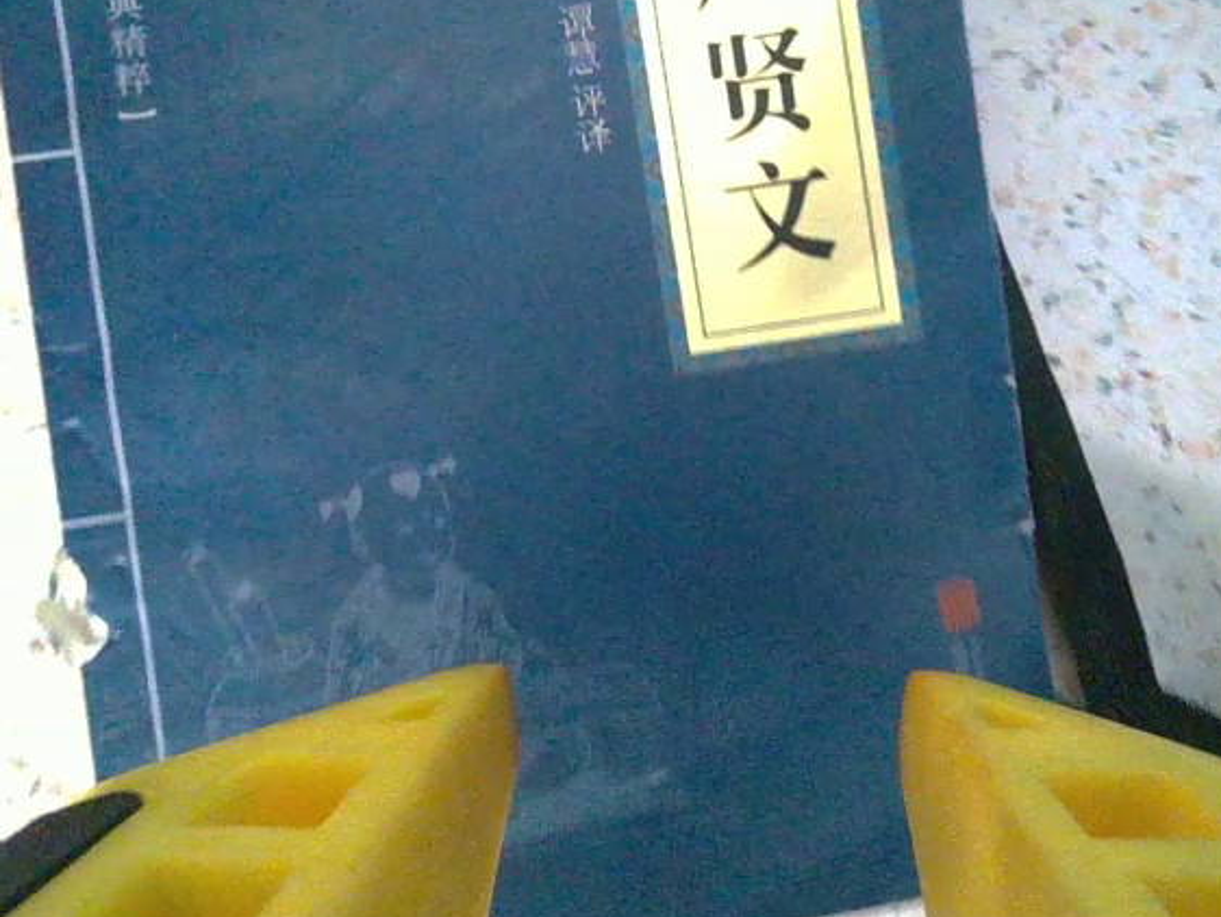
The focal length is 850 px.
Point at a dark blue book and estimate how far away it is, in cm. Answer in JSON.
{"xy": [513, 266], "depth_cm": 11.8}
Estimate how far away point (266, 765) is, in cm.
7.0
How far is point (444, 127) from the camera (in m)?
0.12
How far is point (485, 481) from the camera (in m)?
0.12
